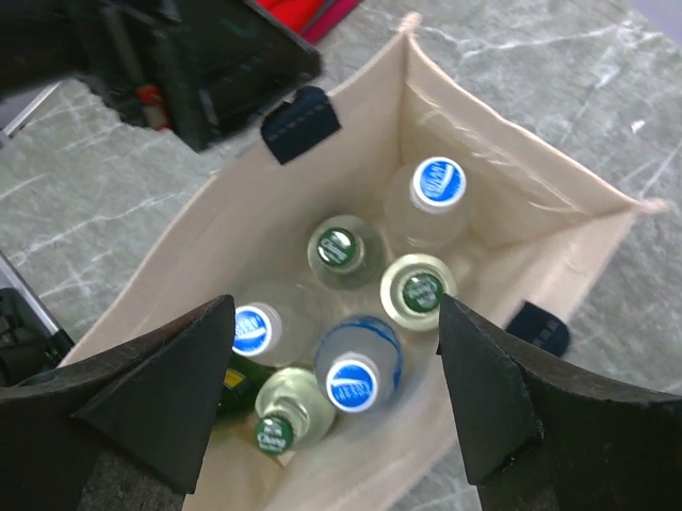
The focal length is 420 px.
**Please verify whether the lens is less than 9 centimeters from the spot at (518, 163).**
No.

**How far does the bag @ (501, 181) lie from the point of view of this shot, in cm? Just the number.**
22.8

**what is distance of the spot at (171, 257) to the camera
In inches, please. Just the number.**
8.4

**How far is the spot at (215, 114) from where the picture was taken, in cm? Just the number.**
17.1

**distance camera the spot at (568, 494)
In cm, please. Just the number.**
6.4

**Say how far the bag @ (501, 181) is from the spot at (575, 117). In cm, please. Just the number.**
28.3

